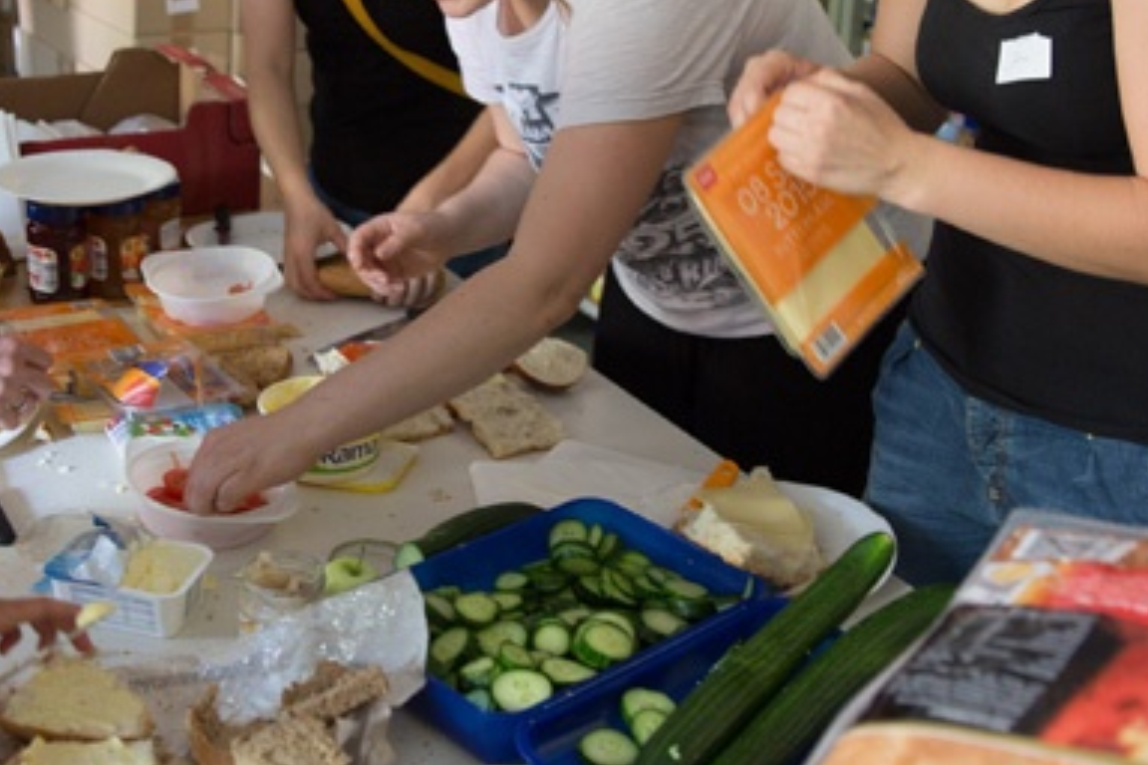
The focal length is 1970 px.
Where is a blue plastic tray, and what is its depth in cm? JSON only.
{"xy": [533, 548], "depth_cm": 153.8}
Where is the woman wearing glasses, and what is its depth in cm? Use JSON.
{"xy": [1041, 25], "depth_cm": 147.8}
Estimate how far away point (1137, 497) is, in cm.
154.0
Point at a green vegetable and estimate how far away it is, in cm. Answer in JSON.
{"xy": [799, 718], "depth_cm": 125.5}
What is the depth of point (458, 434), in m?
1.83
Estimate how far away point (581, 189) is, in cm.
171.7
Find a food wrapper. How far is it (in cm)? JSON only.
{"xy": [174, 694], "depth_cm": 135.3}
